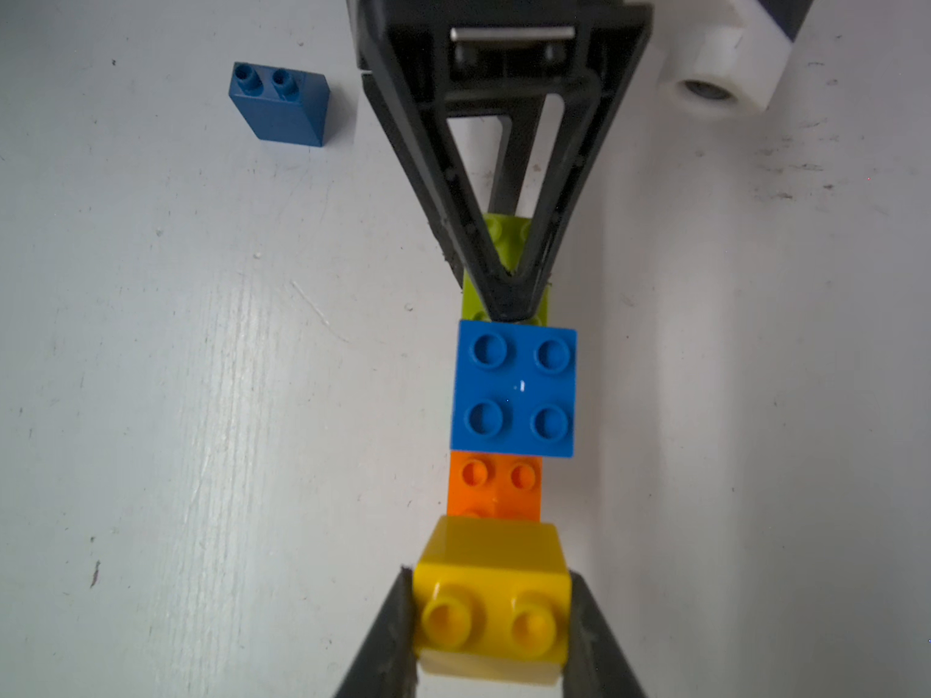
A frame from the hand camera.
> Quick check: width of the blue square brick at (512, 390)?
3.1 centimeters
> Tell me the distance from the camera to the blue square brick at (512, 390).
10.5 centimeters
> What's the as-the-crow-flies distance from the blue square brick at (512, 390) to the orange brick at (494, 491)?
2.8 centimeters
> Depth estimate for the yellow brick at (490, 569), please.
8.1 centimeters
